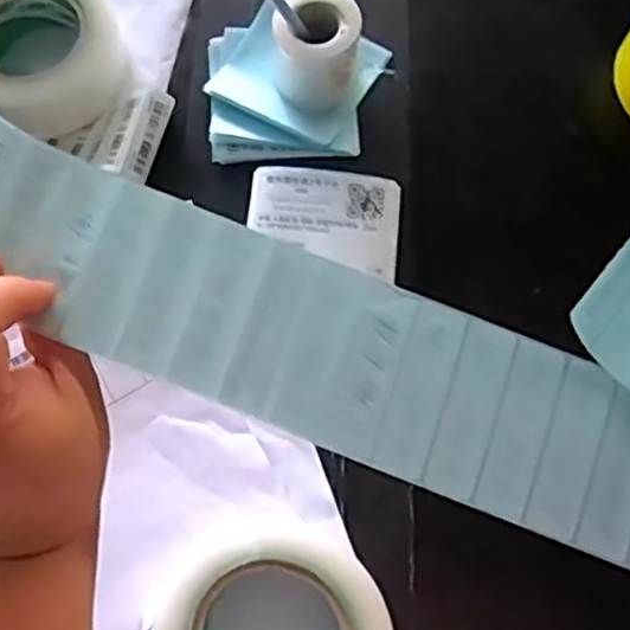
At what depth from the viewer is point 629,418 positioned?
1.089 feet

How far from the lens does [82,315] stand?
29.1cm

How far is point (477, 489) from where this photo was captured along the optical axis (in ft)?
1.052

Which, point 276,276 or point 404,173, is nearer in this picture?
point 276,276

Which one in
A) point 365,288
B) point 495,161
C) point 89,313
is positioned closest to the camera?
point 89,313

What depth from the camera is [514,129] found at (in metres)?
0.550

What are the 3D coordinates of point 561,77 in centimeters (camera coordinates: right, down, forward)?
(18.0, -17.5, 56.9)

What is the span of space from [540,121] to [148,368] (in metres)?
0.377

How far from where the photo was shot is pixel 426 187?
1.741 feet

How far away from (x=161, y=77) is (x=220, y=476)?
0.298 m

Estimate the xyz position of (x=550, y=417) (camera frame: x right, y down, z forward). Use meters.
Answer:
(0.095, 0.041, 0.331)

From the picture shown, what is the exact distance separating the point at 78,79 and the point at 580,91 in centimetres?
37.0

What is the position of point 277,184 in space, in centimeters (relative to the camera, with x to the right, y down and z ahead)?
(-2.6, -9.1, 52.2)

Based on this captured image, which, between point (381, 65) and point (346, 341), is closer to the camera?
point (346, 341)

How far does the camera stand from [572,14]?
1.922 feet

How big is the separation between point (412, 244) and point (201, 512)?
22.3 cm

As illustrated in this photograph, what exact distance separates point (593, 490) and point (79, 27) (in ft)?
1.458

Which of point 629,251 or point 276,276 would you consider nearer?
point 276,276

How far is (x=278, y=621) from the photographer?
46.0 centimetres

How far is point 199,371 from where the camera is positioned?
29.9 cm

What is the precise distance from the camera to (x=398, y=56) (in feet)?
1.873

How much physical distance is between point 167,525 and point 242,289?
225 mm

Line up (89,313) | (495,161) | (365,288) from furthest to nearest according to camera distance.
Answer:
(495,161), (365,288), (89,313)
